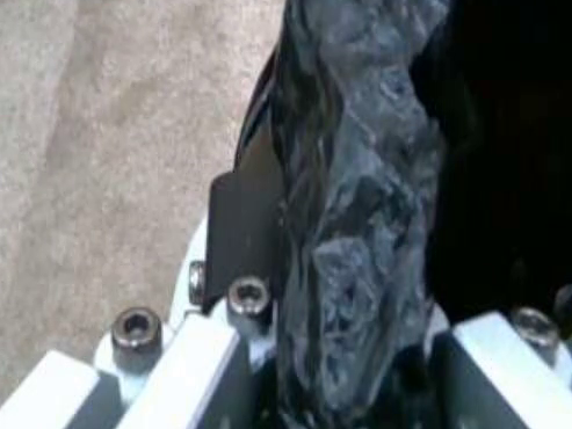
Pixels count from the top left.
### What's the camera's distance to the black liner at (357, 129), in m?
0.087

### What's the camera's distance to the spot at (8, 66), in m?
0.614

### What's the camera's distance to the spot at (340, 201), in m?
0.084

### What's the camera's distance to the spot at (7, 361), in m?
0.457

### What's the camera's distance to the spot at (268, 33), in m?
0.635

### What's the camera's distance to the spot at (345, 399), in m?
0.079

